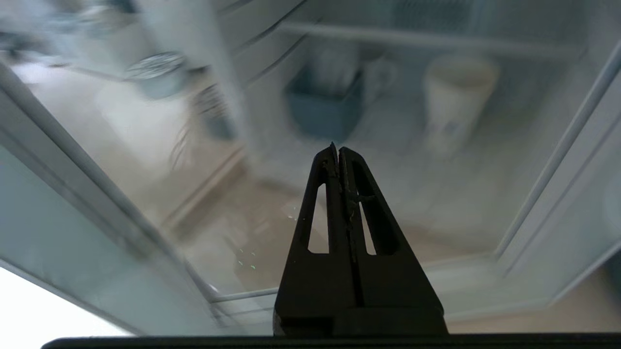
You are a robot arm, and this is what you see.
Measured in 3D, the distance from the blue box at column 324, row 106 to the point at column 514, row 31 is 9.2 inches.
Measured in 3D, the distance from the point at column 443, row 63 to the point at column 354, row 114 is 5.3 inches.
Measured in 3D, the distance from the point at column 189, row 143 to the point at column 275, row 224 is 10.3 inches.
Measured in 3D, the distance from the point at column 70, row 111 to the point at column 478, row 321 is 34.5 inches.
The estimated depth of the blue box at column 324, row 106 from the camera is 15.7 inches.
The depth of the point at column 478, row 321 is 13.0 inches.
